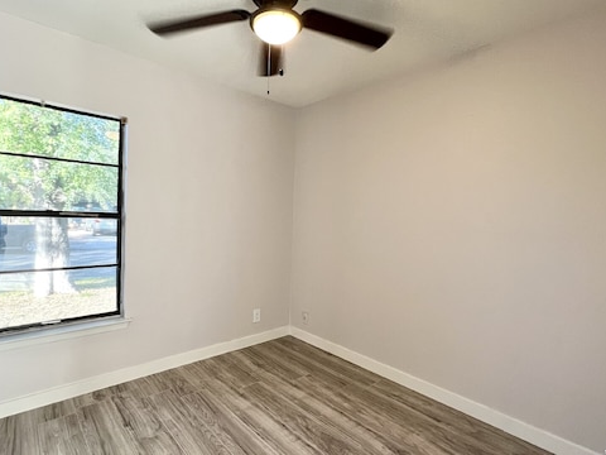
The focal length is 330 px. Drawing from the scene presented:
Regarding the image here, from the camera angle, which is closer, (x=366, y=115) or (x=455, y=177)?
(x=455, y=177)

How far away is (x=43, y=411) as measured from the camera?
209 centimetres

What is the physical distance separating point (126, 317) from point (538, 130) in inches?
122

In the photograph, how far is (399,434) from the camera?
206 cm

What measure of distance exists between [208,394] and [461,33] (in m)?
2.98

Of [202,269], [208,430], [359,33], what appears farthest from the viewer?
[202,269]

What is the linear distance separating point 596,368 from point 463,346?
27.1 inches

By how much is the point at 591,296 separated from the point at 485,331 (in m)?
0.62

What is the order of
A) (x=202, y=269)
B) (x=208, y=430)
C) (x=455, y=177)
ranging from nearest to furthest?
(x=208, y=430) < (x=455, y=177) < (x=202, y=269)

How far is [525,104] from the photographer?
207 centimetres

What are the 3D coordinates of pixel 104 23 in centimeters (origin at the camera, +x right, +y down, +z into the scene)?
(-126, -129, 203)

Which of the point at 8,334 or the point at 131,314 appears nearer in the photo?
the point at 8,334

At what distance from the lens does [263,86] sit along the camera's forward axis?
299cm

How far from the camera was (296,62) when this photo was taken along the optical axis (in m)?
2.50

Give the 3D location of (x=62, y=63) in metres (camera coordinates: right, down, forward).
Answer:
(-1.61, -1.10, 2.14)

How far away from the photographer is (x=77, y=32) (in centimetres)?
214

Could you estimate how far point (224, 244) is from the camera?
3.07m

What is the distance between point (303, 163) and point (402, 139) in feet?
3.78

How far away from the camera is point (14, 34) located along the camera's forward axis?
77.2 inches

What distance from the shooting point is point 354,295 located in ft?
10.0

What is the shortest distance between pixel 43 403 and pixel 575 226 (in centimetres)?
349

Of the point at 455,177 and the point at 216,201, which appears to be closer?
the point at 455,177

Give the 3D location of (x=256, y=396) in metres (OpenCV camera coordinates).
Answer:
(-0.34, 1.24, 2.40)
